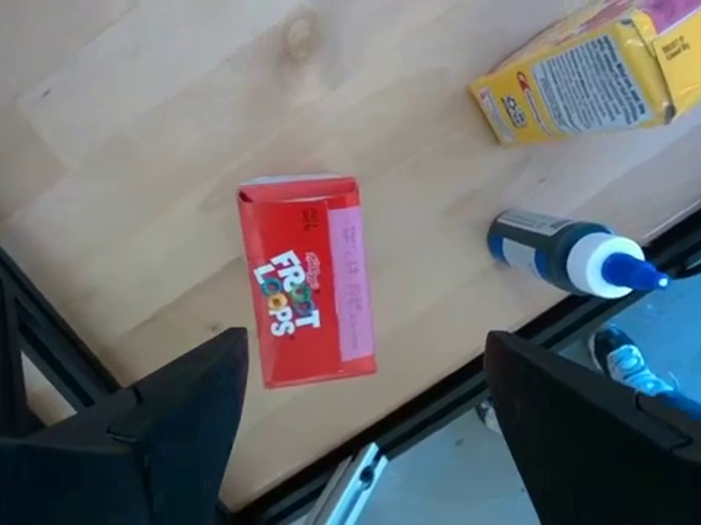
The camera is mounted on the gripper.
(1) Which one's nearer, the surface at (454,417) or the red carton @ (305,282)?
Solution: red carton @ (305,282)
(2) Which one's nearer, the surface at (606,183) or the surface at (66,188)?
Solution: surface at (66,188)
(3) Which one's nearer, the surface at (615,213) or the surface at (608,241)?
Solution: surface at (608,241)
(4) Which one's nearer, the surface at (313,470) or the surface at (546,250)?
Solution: surface at (546,250)
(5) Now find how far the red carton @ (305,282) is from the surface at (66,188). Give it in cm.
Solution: 18.2
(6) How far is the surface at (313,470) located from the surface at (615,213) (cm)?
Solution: 25.9
